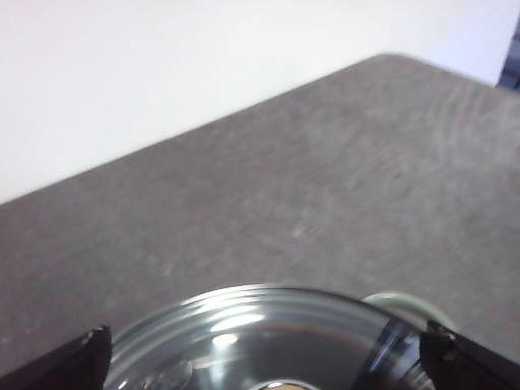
### If the gripper moves 16 centimeters in the direction it points, is it still short of the lid at (189,364), or not?
no

### Left/right offset of the lid at (189,364) with respect to the end effector, in centimetres? Answer in a sentence.
The left/right gap between the gripper fingers and the lid at (189,364) measures 4.8 centimeters to the left.

